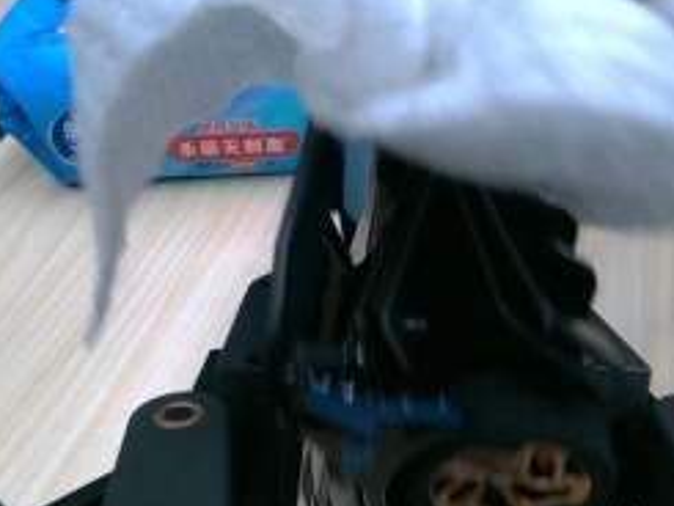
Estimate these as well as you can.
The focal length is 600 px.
Input: The point at <337, 457> and the point at <50, 364>: how much farther off is the second one, in m?
Output: about 0.155 meters
Input: distance the blue wipes pack seen at <31, 81> and the point at <562, 400>
Use m.
Output: about 0.256 meters
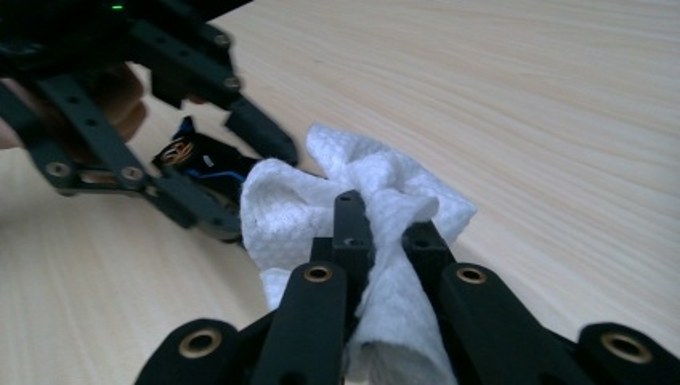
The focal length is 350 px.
Input: The point at <101, 209> and the point at <297, 69>: how much farther off is the second one, in m?
Output: about 0.089 meters
Input: distance the point at <175, 356> and the point at <101, 209>
Use m.
Output: about 0.248 meters
